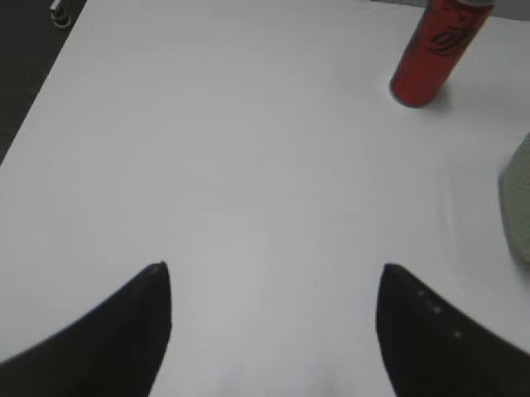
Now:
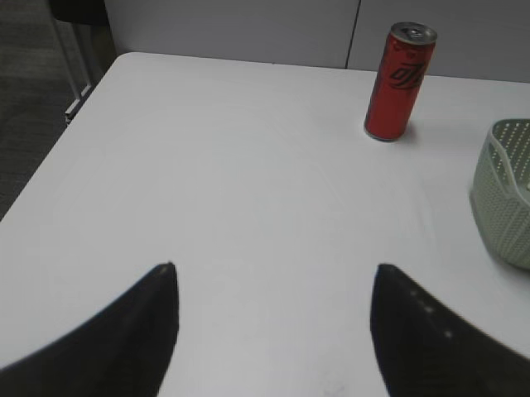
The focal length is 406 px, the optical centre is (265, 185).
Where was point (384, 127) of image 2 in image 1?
[414, 94]
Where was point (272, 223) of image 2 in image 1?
[284, 214]
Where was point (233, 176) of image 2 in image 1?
[242, 152]
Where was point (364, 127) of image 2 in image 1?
[390, 88]
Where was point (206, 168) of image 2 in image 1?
[211, 140]
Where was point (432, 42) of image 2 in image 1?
[489, 4]
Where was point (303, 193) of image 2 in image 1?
[318, 175]
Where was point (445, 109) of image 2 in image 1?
[484, 64]
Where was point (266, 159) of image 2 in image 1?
[278, 129]
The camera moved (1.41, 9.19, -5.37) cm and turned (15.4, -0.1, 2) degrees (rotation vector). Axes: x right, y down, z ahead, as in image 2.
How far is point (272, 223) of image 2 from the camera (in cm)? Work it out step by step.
Same point in image 1: (284, 214)
Lens distortion: small
With the camera's turn undone = (284, 214) rotated by (-15.4, 0.1, -2) degrees = (289, 328)
Disparity in y = 328 - 223 = 105 px
Pixels from centre = 328 - 185 = 143 px
Depth = (focal length * move down - pixels from centre * move ahead) / disparity = (406 * 9.19 - 143 * (-5.37)) / 105 = (3731.14 - (-767.91)) / 105 = 4499.05 / 105 = 42.8 cm
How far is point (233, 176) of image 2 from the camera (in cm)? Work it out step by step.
Same point in image 1: (242, 152)
Lens distortion: small
With the camera's turn undone = (242, 152) rotated by (-15.4, 0.1, -2) degrees = (243, 263)
Disparity in y = 263 - 176 = 87 px
Pixels from centre = 263 - 185 = 78 px
Depth = (focal length * move down - pixels from centre * move ahead) / disparity = (406 * 9.19 - 78 * (-5.37)) / 87 = (3731.14 - (-418.86)) / 87 = 4150 / 87 = 47.7 cm
